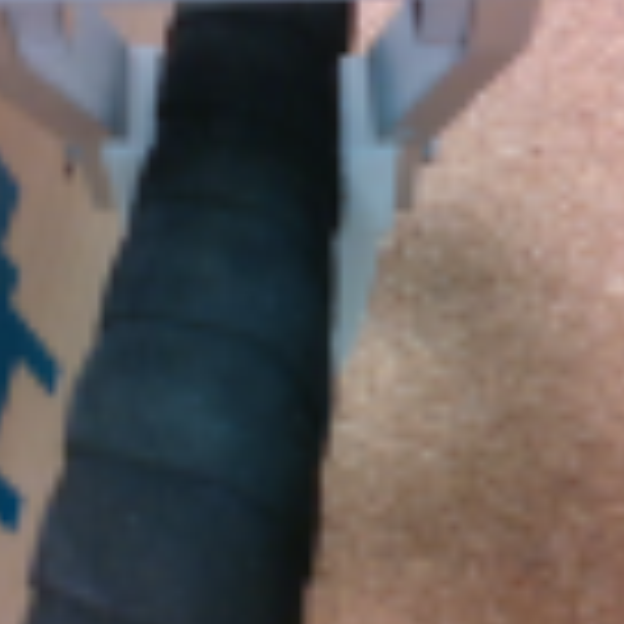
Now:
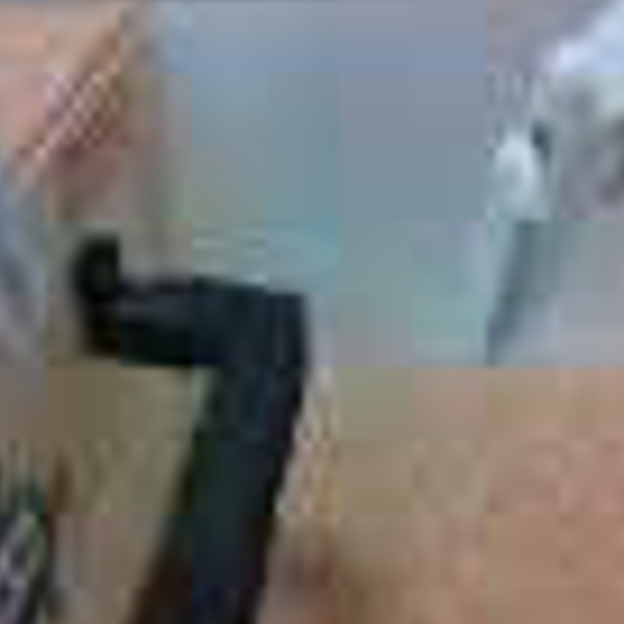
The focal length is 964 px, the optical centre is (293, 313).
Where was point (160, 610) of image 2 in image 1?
moved
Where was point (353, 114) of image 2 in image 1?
out of view
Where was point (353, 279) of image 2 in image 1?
out of view
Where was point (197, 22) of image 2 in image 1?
out of view
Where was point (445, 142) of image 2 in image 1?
out of view
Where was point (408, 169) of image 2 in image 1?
out of view
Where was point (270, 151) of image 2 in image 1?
out of view
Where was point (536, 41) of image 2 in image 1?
out of view
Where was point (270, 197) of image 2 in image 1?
out of view
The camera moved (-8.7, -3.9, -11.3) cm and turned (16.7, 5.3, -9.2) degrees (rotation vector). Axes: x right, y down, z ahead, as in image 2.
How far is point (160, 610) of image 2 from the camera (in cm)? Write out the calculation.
In image 1: it moved, so can't triangulate
Estimated depth ≈ 23.0 cm
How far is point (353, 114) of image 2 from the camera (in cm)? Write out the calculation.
In image 1: out of view, so can't triangulate
Estimated depth ≈ 47.0 cm
